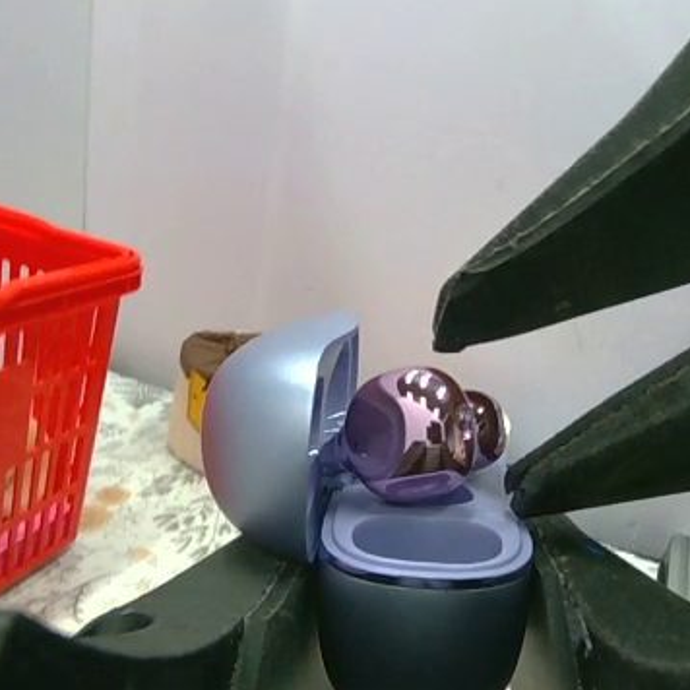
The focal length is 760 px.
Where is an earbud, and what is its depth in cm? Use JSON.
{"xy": [415, 433], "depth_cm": 10.5}
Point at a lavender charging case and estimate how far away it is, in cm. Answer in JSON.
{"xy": [423, 586], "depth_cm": 8.5}
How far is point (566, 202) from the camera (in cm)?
10.7
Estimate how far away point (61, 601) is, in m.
0.54
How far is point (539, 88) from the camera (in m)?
0.69
